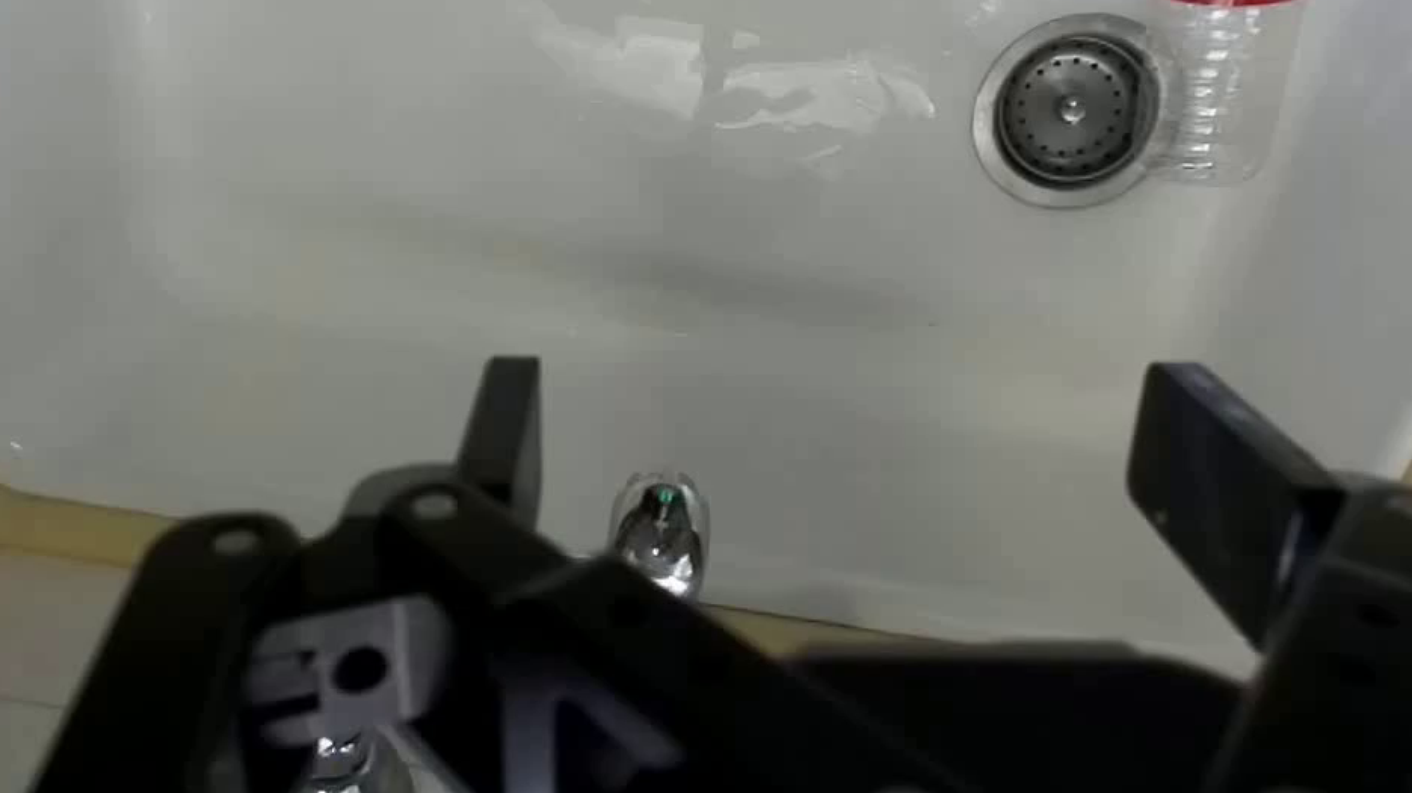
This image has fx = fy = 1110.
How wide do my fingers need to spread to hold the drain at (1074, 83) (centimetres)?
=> About 9.6 cm, judging by the image.
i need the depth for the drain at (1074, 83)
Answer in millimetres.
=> It's roughly 607 mm from the lens.
